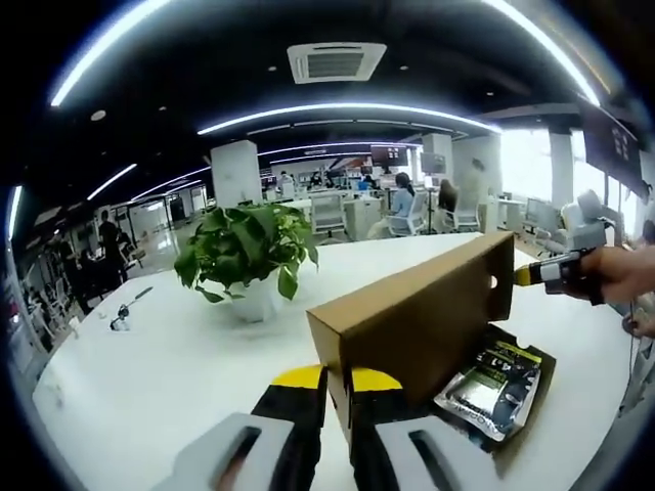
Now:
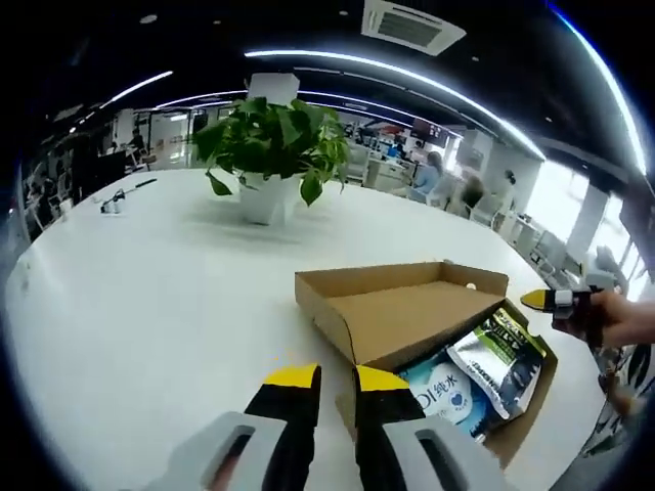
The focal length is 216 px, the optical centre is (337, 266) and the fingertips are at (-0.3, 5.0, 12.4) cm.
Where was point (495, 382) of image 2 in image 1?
[486, 411]
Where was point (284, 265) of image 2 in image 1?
[284, 357]
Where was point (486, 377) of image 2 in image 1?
[477, 410]
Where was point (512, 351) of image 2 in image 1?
[502, 374]
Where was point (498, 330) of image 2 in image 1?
[486, 359]
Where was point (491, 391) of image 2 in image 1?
[483, 420]
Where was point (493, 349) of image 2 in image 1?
[482, 381]
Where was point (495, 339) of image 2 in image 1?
[483, 369]
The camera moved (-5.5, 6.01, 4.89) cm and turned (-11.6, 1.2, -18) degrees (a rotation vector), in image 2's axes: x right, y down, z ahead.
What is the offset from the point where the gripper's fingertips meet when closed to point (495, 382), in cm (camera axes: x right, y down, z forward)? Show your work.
In image 1: (486, 411)
Lens distortion: too large to triangulate
Estimated depth ≈ 16.7 cm
Right of the camera ≈ 17.7 cm
Down from the camera ≈ 13.0 cm
Offset = (right, down, depth) − fingertips = (17.7, 13.0, 16.7) − (-0.3, 5.0, 12.4) = (18.0, 8.0, 4.3) cm
Between the fingers? no
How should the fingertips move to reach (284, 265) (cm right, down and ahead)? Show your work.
In image 1: (284, 357)
Lens distortion: too large to triangulate
Estimated depth ≈ 37.0 cm
Right of the camera ≈ -9.3 cm
Down from the camera ≈ -0.2 cm
Offset = (right, down, depth) − fingertips = (-9.3, -0.2, 37.0) − (-0.3, 5.0, 12.4) = (-9.0, -5.2, 24.6) cm
Between the fingers? no
